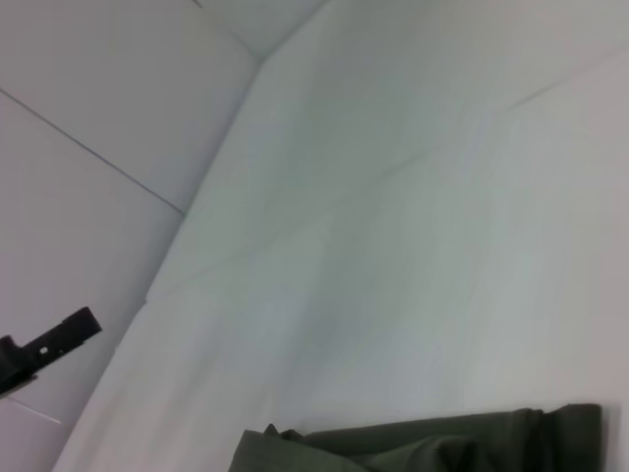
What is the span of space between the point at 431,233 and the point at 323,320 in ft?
0.373

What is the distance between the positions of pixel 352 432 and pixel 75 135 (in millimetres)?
809

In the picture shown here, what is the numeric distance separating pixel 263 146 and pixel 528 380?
0.688 meters

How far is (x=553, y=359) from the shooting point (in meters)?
0.297

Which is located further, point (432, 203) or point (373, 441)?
point (432, 203)

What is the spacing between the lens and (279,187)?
0.766m

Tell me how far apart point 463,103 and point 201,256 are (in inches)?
18.31

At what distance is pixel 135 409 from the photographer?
0.715m

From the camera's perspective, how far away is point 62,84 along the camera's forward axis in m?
1.015

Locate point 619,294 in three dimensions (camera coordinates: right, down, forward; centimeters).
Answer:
(14.2, 2.7, 29.0)

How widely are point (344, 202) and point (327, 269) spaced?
0.272 ft

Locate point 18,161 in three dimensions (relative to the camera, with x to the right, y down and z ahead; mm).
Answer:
(-447, -113, 948)

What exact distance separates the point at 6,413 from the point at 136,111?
1.718 ft

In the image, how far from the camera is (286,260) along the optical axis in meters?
0.619

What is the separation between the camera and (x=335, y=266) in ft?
1.729

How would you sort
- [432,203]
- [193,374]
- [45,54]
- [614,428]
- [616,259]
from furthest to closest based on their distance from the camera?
[45,54]
[193,374]
[432,203]
[616,259]
[614,428]

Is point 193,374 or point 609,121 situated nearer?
point 609,121

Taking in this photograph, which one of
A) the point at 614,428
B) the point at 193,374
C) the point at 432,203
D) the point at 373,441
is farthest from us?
the point at 193,374

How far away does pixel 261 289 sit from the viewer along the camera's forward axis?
0.626 m

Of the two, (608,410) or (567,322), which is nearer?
(608,410)

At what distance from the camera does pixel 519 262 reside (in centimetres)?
35.4

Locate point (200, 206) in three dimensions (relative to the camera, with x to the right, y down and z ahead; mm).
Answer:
(-189, -49, 1028)

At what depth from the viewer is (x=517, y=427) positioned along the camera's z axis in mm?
272
